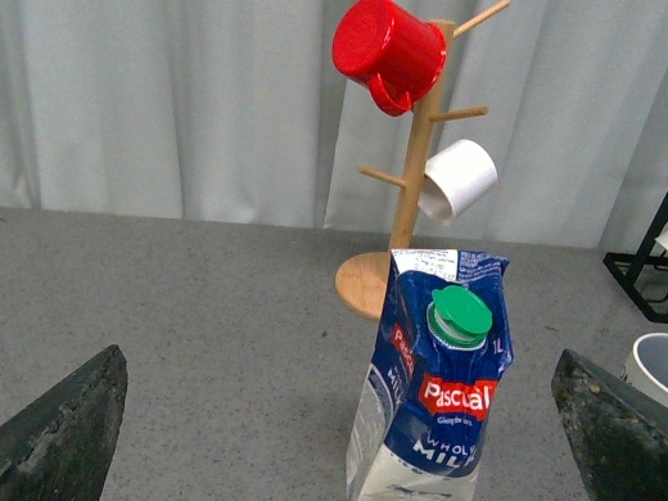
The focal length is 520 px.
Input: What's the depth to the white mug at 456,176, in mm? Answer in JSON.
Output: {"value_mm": 512}
